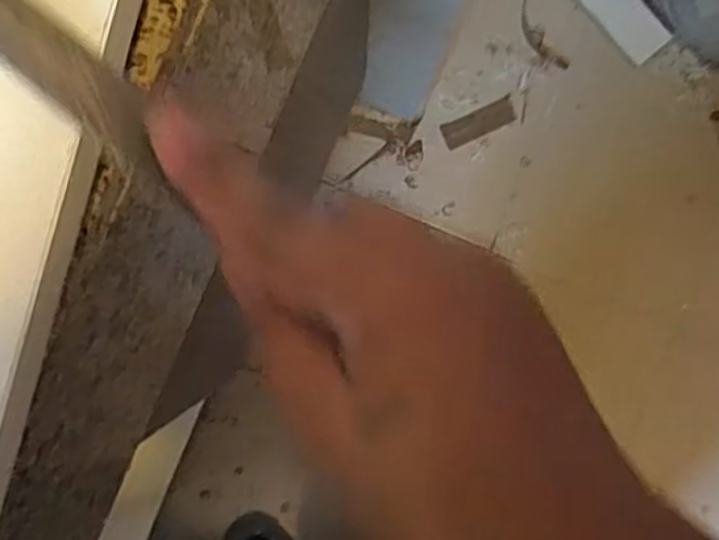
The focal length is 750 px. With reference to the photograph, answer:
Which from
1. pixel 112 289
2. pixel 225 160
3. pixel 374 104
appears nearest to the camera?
pixel 225 160

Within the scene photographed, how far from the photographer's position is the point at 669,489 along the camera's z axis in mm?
1191

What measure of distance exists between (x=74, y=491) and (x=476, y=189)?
0.90 meters

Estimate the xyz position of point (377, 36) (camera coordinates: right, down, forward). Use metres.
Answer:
(0.026, -0.347, 1.116)

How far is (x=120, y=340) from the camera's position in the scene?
13.64 inches

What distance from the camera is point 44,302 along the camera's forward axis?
214mm

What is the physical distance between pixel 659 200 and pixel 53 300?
1.12 m

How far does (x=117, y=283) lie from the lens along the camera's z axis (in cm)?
30.3

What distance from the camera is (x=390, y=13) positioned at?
1120mm

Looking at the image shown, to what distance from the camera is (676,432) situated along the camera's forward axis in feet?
3.90

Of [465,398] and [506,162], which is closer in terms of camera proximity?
[465,398]

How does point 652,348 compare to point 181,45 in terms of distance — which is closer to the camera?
point 181,45

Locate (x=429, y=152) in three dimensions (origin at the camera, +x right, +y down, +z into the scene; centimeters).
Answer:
(10.9, -18.2, 116.2)

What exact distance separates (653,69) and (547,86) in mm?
163

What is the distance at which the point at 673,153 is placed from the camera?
1.17 metres

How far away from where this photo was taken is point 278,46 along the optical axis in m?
0.41

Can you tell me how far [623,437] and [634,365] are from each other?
12.0cm

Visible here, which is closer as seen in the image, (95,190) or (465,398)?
(465,398)

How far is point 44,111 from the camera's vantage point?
8.20 inches

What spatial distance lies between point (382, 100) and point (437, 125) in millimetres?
93

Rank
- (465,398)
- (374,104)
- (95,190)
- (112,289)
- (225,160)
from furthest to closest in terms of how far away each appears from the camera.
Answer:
(374,104)
(112,289)
(95,190)
(225,160)
(465,398)

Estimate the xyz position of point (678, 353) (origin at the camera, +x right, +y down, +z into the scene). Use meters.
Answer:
(0.503, 0.132, 1.183)

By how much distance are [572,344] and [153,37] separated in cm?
107.8
